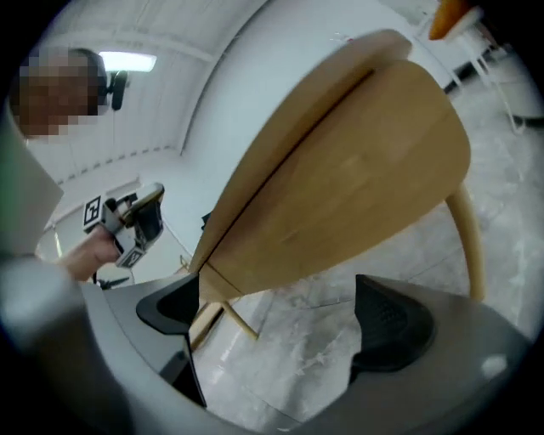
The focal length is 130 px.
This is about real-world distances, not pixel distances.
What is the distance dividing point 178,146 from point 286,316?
10.944 feet

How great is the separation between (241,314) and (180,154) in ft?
10.501

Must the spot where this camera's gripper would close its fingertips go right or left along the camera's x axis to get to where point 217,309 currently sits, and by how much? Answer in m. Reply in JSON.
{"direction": "left", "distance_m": 0.589}

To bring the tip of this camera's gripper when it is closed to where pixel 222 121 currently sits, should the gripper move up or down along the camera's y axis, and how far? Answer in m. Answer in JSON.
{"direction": "up", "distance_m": 1.579}

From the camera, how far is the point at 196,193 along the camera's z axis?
2181 millimetres

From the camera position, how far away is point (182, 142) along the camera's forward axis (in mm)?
2099

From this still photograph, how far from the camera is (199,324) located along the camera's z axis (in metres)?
0.949

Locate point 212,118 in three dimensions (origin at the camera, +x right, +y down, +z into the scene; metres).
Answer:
(-1.036, -1.659, 1.769)

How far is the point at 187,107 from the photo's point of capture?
165.6cm

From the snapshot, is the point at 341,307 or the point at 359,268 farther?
the point at 359,268

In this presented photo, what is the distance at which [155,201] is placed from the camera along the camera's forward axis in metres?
0.215

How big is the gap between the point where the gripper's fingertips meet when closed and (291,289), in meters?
0.788

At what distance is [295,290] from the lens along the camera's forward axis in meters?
0.719

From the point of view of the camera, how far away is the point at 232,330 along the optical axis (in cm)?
72.5

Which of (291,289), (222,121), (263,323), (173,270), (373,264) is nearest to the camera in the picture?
(373,264)

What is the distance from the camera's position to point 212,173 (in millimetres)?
2275

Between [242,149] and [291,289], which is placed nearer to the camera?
[291,289]

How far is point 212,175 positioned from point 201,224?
3.229ft

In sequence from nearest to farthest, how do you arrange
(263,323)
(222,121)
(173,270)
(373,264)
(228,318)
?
(373,264), (263,323), (228,318), (173,270), (222,121)

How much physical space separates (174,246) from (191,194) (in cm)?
95.7

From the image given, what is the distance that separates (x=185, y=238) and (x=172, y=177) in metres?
1.263

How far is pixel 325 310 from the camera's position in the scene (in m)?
0.441

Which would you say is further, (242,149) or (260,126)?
(242,149)

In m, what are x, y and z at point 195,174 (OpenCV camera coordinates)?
(-1.615, -0.854, 2.372)

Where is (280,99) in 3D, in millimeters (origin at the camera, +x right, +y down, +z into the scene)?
(91, -1470, 1305)

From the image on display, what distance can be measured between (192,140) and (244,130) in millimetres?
1320

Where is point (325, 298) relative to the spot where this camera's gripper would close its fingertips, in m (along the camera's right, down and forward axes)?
(0.244, 0.325, 0.396)
